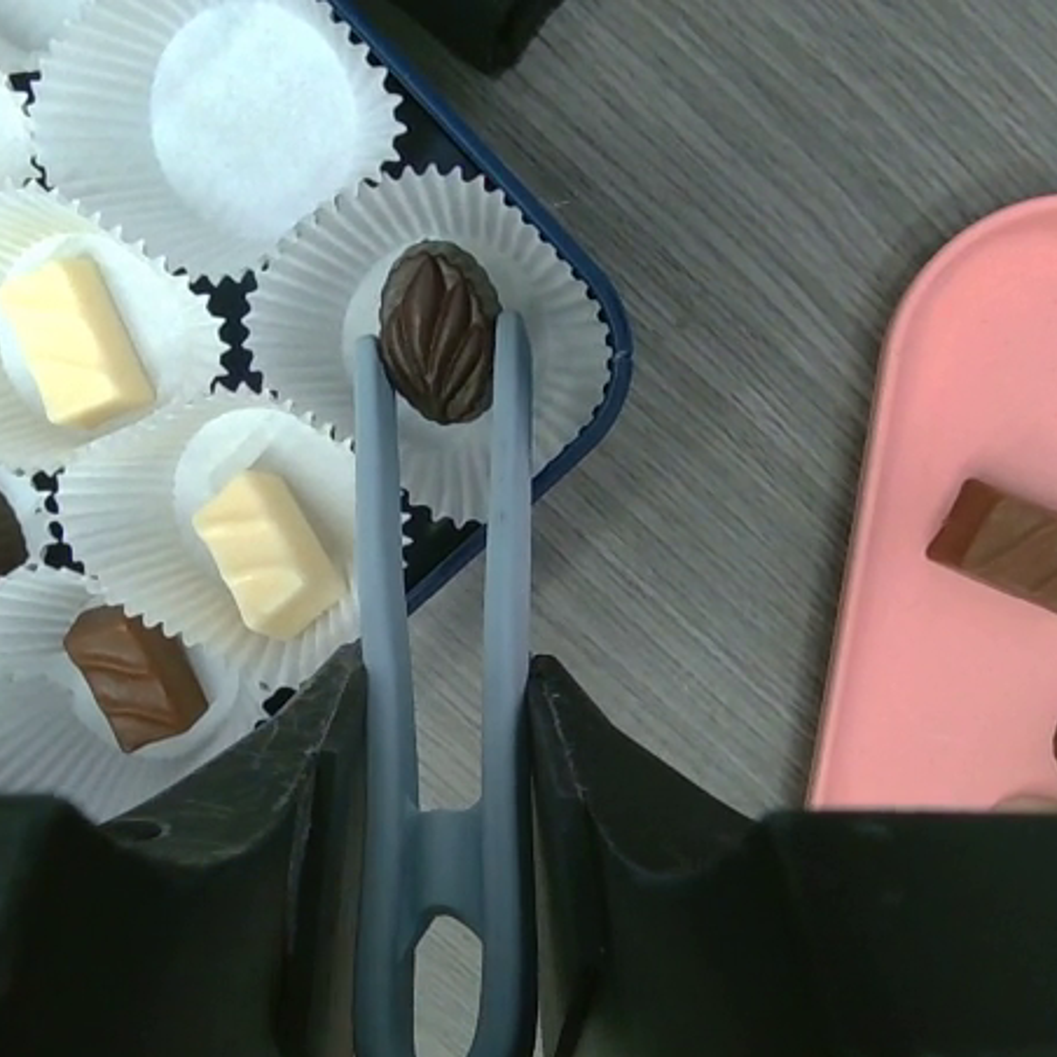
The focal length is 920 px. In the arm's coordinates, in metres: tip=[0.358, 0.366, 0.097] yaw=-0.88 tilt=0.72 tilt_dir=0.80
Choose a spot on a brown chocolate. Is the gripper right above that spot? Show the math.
Brown chocolate: pixel (134, 667)
Going straight down, the gripper lands at: (486, 586)
Gap right in the image ≈ -0.083 m
Gap up in the image ≈ -0.019 m
Image right, in the arm's axes = (cos(yaw), sin(yaw)) = (cos(-0.88), sin(-0.88)) = (0.637, -0.771)
Image up, in the arm's axes = (-sin(yaw), cos(yaw)) = (0.771, 0.637)
Move = gap right * image right + gap up * image up = -0.083 * (0.637, -0.771) + (-0.019) * (0.771, 0.637) = (-0.068, 0.052) m
Target = tip + move = (0.358, 0.366) + (-0.068, 0.052) = (0.290, 0.418) m
Distance to move = sqrt((-0.068)^2 + 0.052^2) = 0.086 m
Lined up (within 0.02 m)? 0.086 >= 0.02, so no
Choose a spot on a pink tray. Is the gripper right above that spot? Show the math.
Pink tray: pixel (1051, 344)
Going straight down, the gripper lands at: (486, 586)
Gap right in the image ≈ 0.122 m
Gap up in the image ≈ 0.058 m
Image right, in the arm's axes = (cos(yaw), sin(yaw)) = (cos(-0.88), sin(-0.88)) = (0.637, -0.771)
Image up, in the arm's axes = (-sin(yaw), cos(yaw)) = (0.771, 0.637)
Move = gap right * image right + gap up * image up = 0.122 * (0.637, -0.771) + 0.058 * (0.771, 0.637) = (0.122, -0.057) m
Target = tip + move = (0.358, 0.366) + (0.122, -0.057) = (0.480, 0.309) m
Distance to move = sqrt(0.122^2 + (-0.057)^2) = 0.135 m
Lined up (within 0.02 m)? 0.135 >= 0.02, so no
